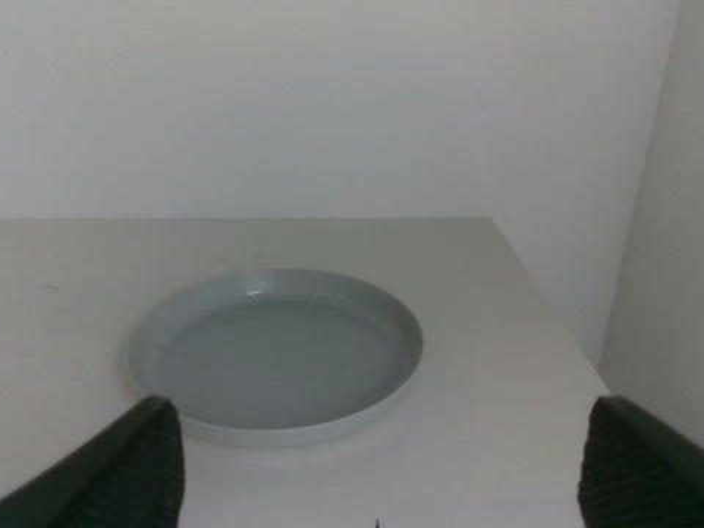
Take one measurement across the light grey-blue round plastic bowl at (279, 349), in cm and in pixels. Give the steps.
True span ~ 18.1 cm
Opposite edges: (128, 358), (418, 358)
Span in pixels = 418 - 128 = 290 px
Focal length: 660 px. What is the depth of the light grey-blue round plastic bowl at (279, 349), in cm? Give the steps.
Distance from the camera = focal length * true span / span in pixels = 660 * 18.1 / 290 = 41.2 cm
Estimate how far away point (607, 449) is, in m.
0.108
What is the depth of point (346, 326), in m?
0.467
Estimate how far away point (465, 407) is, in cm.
39.2
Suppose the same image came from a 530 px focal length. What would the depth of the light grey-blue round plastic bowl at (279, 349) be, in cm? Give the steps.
Distance from the camera = focal length * true span / span in pixels = 530 * 18.1 / 290 = 33.1 cm
